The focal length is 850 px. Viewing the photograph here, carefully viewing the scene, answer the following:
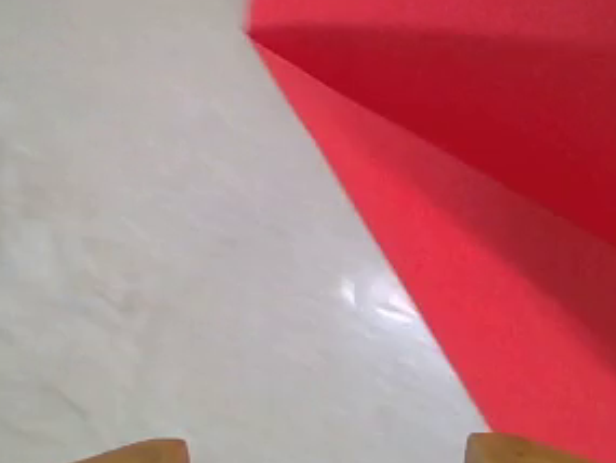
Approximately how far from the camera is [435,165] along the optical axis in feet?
0.479

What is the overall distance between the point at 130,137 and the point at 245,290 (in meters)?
0.043

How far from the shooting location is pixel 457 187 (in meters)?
0.144

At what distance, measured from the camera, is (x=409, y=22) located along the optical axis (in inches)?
5.53

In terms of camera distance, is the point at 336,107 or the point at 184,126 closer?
the point at 336,107

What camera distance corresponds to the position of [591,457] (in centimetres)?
14.5

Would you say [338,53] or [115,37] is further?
[115,37]

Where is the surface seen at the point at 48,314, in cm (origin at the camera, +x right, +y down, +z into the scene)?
(-6.8, 2.1, 22.5)

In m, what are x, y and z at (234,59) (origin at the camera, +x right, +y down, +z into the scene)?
(-0.014, -0.034, 0.165)

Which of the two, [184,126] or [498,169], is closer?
[498,169]

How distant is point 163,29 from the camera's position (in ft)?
0.570

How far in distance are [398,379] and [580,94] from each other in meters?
0.066

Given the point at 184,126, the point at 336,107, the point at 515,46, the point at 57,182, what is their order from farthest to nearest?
the point at 57,182 > the point at 184,126 > the point at 336,107 > the point at 515,46

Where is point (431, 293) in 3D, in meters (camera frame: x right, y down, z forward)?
(0.022, 0.011, 0.154)

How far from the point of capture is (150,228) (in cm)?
19.3

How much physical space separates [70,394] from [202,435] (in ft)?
0.154

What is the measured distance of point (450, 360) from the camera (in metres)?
0.156

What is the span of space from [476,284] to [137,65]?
8.6 centimetres

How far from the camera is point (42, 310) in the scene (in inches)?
8.91

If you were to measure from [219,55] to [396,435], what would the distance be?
0.082m

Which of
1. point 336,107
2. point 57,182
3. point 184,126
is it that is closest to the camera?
point 336,107

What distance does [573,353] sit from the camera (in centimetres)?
14.1
